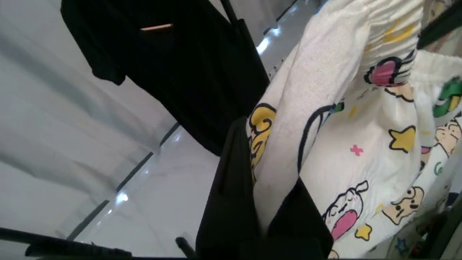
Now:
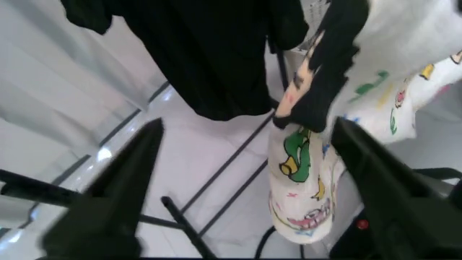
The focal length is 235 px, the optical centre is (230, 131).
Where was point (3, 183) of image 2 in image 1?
[28, 245]
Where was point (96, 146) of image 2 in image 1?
[114, 191]
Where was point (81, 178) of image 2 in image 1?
[101, 222]
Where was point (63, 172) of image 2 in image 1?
[84, 218]
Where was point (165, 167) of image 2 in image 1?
[179, 207]
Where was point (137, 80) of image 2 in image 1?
[148, 125]
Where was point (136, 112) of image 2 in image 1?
[149, 155]
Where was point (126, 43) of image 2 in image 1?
[136, 94]
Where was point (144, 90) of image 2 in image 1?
[155, 134]
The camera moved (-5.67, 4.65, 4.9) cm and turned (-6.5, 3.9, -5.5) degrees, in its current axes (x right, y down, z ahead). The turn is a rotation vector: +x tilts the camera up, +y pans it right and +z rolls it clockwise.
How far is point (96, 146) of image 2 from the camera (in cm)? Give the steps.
Match in image 1: (114, 191)
Lens distortion: small
Corrected for the turn = (114, 191) rotated by (6.5, -3.9, 5.5) degrees = (92, 153)
Disparity in y = 153 - 146 = 7 px, too small to triangulate
Depth ≈ 141.6 cm
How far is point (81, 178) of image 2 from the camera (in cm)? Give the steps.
Match in image 1: (101, 222)
Lens distortion: small
Corrected for the turn = (101, 222) rotated by (6.5, -3.9, 5.5) degrees = (77, 182)
Disparity in x = 77 - 81 = -4 px, too small to triangulate
Depth ≈ 140.6 cm
